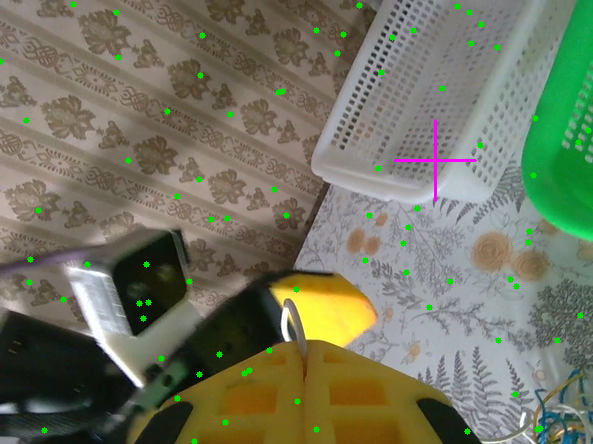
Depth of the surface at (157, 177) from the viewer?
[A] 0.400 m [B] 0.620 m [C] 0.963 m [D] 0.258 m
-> B
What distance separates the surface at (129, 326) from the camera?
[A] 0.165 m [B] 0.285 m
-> A
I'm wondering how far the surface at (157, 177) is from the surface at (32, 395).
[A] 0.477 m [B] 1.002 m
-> A
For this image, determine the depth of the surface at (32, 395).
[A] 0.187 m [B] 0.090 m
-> A
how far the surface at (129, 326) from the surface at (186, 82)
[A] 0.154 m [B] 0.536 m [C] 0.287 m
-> B
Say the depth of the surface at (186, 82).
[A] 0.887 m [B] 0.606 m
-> B
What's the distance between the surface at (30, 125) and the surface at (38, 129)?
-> 0.012 m.
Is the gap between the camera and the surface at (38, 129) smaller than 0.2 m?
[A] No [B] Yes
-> A
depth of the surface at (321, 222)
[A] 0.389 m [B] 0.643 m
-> B
